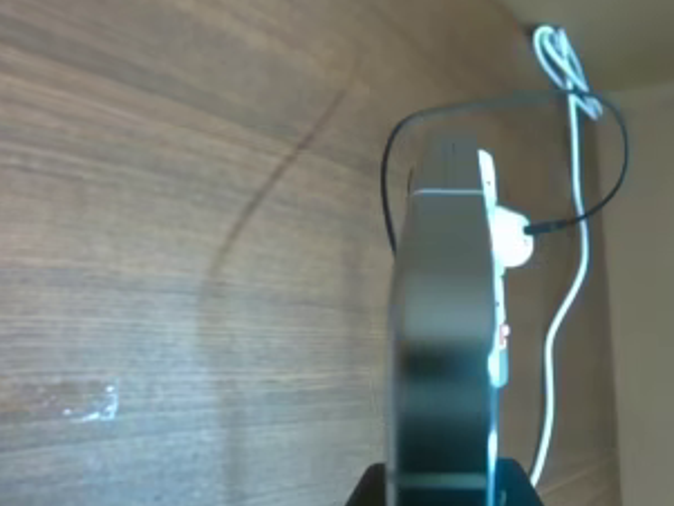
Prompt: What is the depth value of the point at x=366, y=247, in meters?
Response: about 0.517 meters

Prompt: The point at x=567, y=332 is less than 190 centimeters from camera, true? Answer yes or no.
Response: yes

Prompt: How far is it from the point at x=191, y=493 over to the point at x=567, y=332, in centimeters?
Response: about 54.5 centimeters

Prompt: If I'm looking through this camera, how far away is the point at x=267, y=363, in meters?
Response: about 0.429 meters

